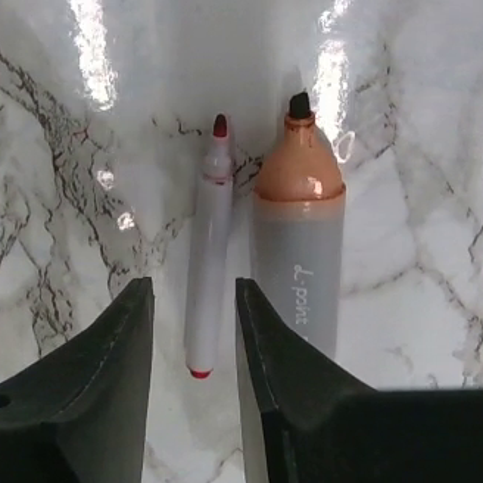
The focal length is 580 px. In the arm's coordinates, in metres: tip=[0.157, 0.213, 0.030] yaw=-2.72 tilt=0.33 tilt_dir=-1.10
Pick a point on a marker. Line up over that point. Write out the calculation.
Marker: pixel (215, 183)
Where the gripper would land: (196, 252)
Offset right in the picture ≈ 0.006 m
Offset up in the picture ≈ 0.023 m
Picture right, in the arm's axes = (cos(yaw), sin(yaw)) = (cos(-2.72), sin(-2.72)) = (-0.912, -0.409)
Picture up, in the arm's axes = (-sin(yaw), cos(yaw)) = (0.409, -0.912)
Move = offset right × picture right + offset up × picture up = 0.006 × (-0.912, -0.409) + 0.023 × (0.409, -0.912) = (0.004, -0.023) m
New position = tip + move = (0.157, 0.213) + (0.004, -0.023) = (0.161, 0.190) m
Length of the move = √(0.004² + (-0.023)²) = 0.023 m
Already lined up (within 0.02 m)? 0.023 ≥ 0.02, so no
